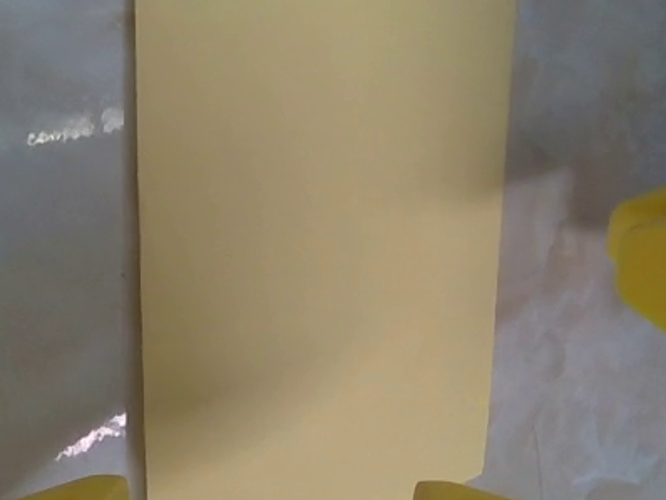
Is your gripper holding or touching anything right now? No, your gripper doesn't appear to be holding anything.
i need the depth for the spot at pixel (320, 198) 12.8 cm.
Tell me the distance between the camera and the spot at pixel (506, 484). 18.4 cm.
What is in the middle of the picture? A flat, plain tan rectangular piece
Quick one: depth of the spot at pixel (322, 464)? 13.8 cm.
Work out how far the spot at pixel (40, 141) is from the camera's viewpoint. 9.2 cm.
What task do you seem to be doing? It isn't clear from this view, but you seem to be positioned over a flat surface, perhaps to work with what lies on it.
